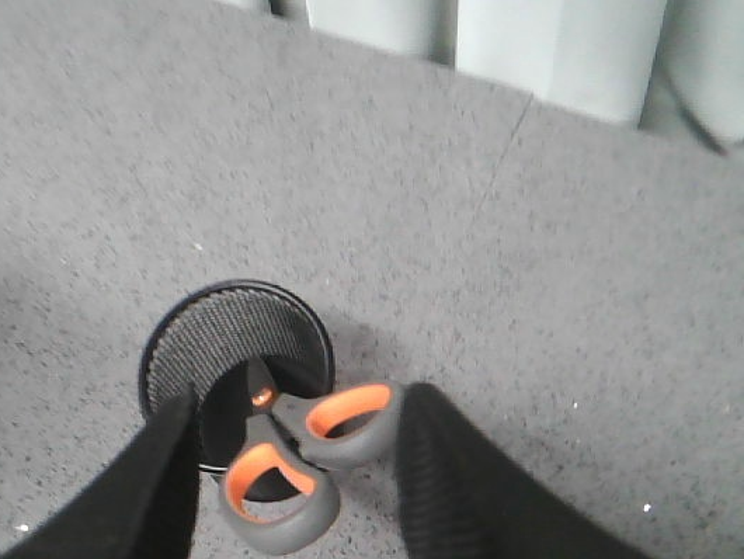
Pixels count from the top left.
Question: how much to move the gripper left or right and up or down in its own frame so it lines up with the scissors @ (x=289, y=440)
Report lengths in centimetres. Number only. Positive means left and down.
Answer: [0.3, 9.0]

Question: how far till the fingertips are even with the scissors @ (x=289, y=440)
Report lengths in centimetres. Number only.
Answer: 12.5

